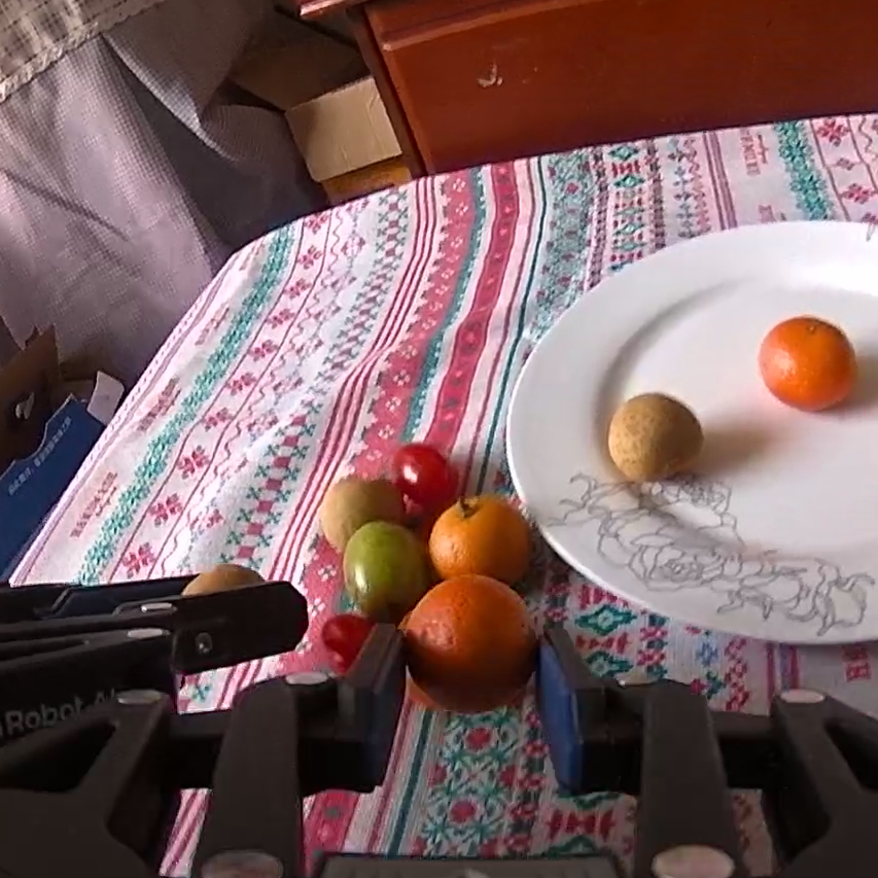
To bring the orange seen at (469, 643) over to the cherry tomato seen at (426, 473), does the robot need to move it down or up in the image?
up

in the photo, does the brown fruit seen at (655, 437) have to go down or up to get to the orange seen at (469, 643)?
down

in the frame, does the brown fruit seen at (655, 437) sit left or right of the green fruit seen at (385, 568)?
right

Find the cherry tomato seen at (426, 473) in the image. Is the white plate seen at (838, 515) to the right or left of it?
right

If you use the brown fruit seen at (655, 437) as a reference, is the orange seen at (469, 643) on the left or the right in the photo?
left

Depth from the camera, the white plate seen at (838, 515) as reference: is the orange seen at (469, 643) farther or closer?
closer

